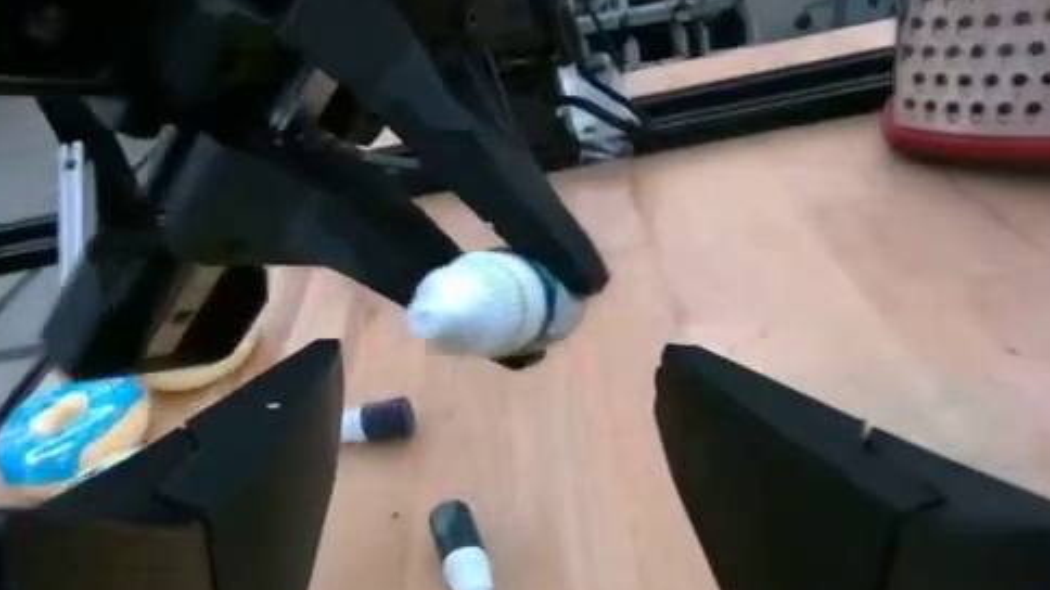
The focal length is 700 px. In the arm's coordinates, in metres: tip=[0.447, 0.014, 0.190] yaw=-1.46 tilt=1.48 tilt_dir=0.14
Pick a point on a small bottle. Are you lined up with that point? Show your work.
Small bottle: at (465, 567)
Where the gripper would land if lowered vertically: below the image
Error right in the image ≈ -0.036 m
Error up in the image ≈ 0.098 m
Image right, in the arm's axes = (cos(yaw), sin(yaw)) = (cos(-1.46), sin(-1.46)) = (0.111, -0.994)
Image up, in the arm's axes = (-sin(yaw), cos(yaw)) = (0.994, 0.111)
Move = error right * image right + error up * image up = -0.036 * (0.111, -0.994) + 0.098 * (0.994, 0.111) = (0.093, 0.047) m
Target = tip + move = (0.447, 0.014) + (0.093, 0.047) = (0.540, 0.061) m
Distance to move = sqrt(0.093^2 + 0.047^2) = 0.104 m
Lined up (within 0.02 m)? 0.104 >= 0.02, so no
